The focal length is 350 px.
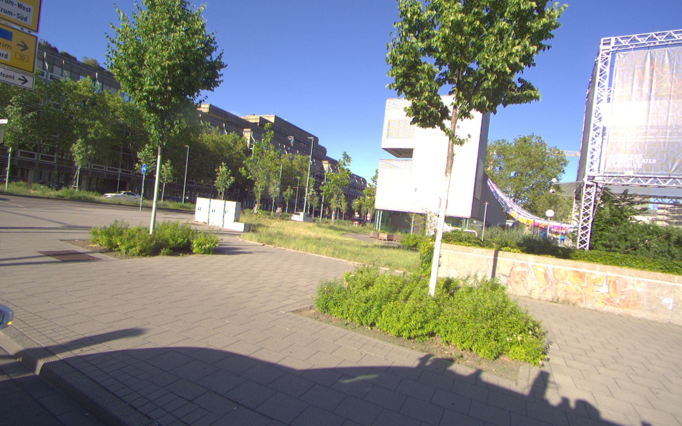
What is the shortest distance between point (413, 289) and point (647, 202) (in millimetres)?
16041

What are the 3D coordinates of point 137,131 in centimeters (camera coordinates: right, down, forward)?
(-3670, -1570, 6289)

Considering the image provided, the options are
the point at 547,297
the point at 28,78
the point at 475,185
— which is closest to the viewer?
the point at 547,297

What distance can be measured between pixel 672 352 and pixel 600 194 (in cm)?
1139

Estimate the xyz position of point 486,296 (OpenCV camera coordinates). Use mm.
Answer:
(2079, 1021, 5055)

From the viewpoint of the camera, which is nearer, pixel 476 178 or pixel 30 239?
pixel 30 239

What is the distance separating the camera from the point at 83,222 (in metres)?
13.7

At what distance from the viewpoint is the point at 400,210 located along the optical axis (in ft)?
113

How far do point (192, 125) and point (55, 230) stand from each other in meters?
5.49

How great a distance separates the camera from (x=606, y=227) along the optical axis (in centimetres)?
1399

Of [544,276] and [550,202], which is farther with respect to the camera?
[550,202]

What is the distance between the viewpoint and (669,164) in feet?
38.8

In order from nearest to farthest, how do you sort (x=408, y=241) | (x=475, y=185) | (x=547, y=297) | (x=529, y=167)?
1. (x=547, y=297)
2. (x=408, y=241)
3. (x=475, y=185)
4. (x=529, y=167)

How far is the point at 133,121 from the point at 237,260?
63.5 meters

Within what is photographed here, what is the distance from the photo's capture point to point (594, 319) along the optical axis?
6467 millimetres

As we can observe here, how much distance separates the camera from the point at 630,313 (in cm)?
705

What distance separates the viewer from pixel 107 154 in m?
53.3

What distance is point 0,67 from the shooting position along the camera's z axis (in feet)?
29.6

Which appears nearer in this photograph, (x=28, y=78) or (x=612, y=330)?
(x=612, y=330)

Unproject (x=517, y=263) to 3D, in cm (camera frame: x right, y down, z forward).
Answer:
(403, 92, 809)

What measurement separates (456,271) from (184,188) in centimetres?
7299

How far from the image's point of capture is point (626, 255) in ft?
37.8

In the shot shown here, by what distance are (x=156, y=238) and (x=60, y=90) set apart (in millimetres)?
54763
